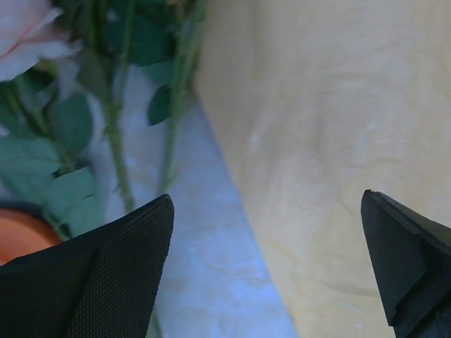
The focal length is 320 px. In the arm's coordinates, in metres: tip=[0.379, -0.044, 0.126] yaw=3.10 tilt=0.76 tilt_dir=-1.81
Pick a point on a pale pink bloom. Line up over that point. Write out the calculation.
Pale pink bloom: at (5, 35)
Going straight down, the gripper lands at: (247, 166)
Error right in the image ≈ -0.128 m
Error up in the image ≈ 0.079 m
Image right, in the arm's axes = (cos(yaw), sin(yaw)) = (cos(3.10), sin(3.10)) = (-0.999, 0.042)
Image up, in the arm's axes = (-sin(yaw), cos(yaw)) = (-0.042, -0.999)
Move = error right × image right + error up × image up = -0.128 × (-0.999, 0.042) + 0.079 × (-0.042, -0.999) = (0.125, -0.084) m
Goal = tip + move = (0.379, -0.044) + (0.125, -0.084) = (0.504, -0.128) m
Distance to move = √(0.125² + (-0.084)²) = 0.151 m
Already lined up (within 0.02 m)? 0.151 ≥ 0.02, so no
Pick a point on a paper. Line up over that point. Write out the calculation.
Paper: at (388, 85)
Going straight down, the gripper lands at: (247, 166)
Error right in the image ≈ 0.106 m
Error up in the image ≈ 0.062 m
Image right, in the arm's axes = (cos(yaw), sin(yaw)) = (cos(3.10), sin(3.10)) = (-0.999, 0.042)
Image up, in the arm's axes = (-sin(yaw), cos(yaw)) = (-0.042, -0.999)
Move = error right × image right + error up × image up = 0.106 × (-0.999, 0.042) + 0.062 × (-0.042, -0.999) = (-0.108, -0.057) m
Goal = tip + move = (0.379, -0.044) + (-0.108, -0.057) = (0.271, -0.101) m
Distance to move = √((-0.108)² + (-0.057)²) = 0.122 m
Already lined up (within 0.02 m)? 0.122 ≥ 0.02, so no
